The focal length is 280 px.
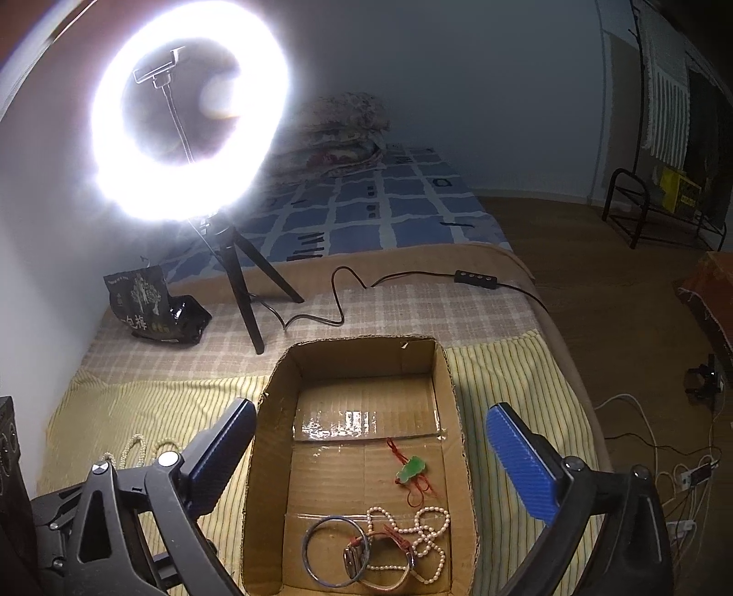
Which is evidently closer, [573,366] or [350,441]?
[350,441]

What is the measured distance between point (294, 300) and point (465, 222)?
432 mm

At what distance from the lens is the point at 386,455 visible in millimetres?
260

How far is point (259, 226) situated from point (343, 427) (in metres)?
0.656

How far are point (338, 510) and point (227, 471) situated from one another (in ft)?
0.640

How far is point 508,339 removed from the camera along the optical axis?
0.336 meters

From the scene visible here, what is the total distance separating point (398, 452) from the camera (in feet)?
0.850

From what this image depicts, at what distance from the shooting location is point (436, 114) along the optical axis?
45.91 inches

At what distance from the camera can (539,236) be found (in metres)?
1.132

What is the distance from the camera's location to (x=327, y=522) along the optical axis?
8.38 inches

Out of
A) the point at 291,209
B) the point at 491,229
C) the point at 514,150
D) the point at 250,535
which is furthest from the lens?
the point at 514,150

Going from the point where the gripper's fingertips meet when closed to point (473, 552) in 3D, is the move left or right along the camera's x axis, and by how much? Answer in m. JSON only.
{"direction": "right", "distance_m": 0.074}

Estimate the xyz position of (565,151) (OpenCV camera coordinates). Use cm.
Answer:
(121.9, -103.9, 119.5)

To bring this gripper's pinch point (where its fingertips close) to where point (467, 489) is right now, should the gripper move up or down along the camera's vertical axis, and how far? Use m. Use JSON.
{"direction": "down", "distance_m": 0.093}

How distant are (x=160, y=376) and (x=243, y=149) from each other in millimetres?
374

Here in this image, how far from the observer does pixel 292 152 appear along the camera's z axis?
90.0cm

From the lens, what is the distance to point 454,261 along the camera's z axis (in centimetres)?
48.2

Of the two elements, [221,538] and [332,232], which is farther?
[332,232]

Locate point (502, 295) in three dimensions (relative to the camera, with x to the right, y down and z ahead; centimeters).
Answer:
(20.7, -3.6, 40.3)

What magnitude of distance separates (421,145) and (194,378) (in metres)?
1.492

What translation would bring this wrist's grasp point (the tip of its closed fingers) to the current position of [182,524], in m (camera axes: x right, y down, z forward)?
(-0.043, 0.009, -0.090)

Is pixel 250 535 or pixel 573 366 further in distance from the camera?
pixel 573 366

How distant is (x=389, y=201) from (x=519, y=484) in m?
0.777

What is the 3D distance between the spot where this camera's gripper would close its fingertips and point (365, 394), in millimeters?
187

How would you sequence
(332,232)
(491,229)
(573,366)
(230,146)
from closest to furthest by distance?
1. (230,146)
2. (573,366)
3. (491,229)
4. (332,232)

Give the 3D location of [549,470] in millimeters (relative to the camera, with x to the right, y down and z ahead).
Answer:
(53, 44, 61)

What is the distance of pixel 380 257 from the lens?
0.516 meters
